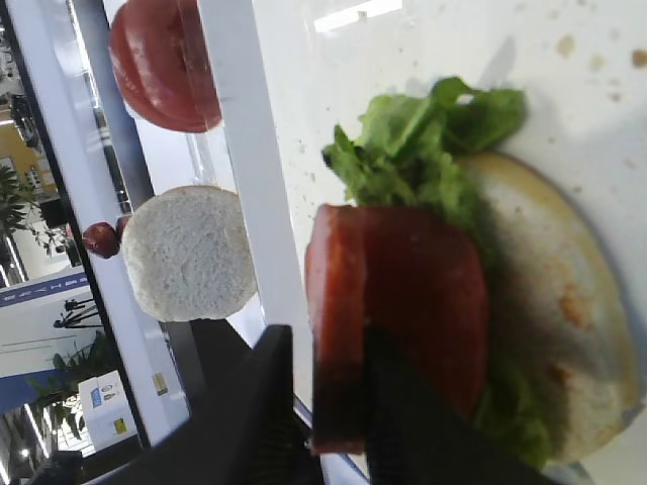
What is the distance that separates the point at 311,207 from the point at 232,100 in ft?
0.22

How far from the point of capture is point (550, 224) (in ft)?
0.36

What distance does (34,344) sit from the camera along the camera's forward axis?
3.68 metres

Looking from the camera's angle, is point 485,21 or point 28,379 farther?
point 28,379

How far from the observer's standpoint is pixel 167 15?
25.8 cm

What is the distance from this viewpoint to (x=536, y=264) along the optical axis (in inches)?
4.45

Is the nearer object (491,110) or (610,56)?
(610,56)

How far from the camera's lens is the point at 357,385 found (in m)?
0.10

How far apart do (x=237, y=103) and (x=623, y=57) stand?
0.18 metres

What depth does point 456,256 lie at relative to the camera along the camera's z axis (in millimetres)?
112

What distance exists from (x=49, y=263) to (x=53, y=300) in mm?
1275

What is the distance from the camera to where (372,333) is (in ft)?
0.34

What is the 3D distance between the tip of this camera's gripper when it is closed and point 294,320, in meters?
0.17

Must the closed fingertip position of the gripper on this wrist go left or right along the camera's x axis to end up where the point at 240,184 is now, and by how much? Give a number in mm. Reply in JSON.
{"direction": "left", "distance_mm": 45}

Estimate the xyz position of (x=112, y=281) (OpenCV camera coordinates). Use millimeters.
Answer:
(-612, 156, 1424)

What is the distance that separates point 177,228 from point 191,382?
2.088 feet

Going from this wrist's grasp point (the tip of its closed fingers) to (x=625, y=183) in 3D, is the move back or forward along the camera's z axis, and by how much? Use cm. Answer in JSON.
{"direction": "back", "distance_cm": 2.0}

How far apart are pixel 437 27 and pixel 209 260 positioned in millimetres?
203

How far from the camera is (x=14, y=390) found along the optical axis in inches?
146.99

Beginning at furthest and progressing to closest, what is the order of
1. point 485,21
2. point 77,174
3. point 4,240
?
1. point 4,240
2. point 77,174
3. point 485,21

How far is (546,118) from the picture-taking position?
0.12m

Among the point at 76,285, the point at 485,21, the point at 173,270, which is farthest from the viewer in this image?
the point at 76,285

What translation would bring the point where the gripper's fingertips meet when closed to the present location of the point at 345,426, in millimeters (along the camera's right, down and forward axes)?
(4, 14, -25)

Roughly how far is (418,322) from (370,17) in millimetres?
104

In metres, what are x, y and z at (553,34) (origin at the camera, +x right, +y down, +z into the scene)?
(0.049, -0.042, 0.108)

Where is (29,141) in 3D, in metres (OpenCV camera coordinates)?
(-2.735, -0.786, 4.594)
